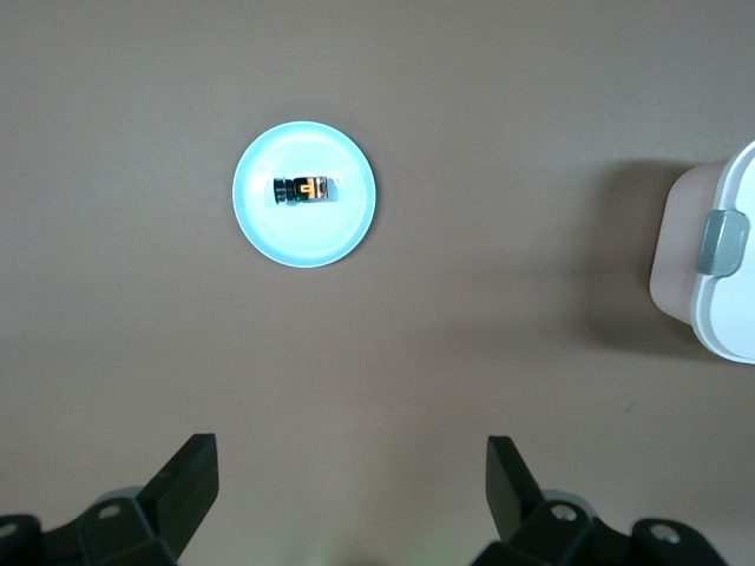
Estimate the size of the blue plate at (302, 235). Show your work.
Real span ≈ 18.4 cm
Opposite edges: (304, 122), (304, 267)
Span in pixels = 267 − 122 = 145 px
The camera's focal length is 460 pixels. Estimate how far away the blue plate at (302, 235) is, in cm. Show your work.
Distance = focal length × real span / span in pixels = 460 × 18.4 / 145 = 58.4 cm
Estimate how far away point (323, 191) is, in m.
0.57
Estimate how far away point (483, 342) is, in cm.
62.8
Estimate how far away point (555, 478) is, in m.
0.66
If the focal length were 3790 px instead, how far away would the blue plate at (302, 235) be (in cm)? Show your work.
Distance = focal length × real span / span in pixels = 3790 × 18.4 / 145 = 480.9 cm
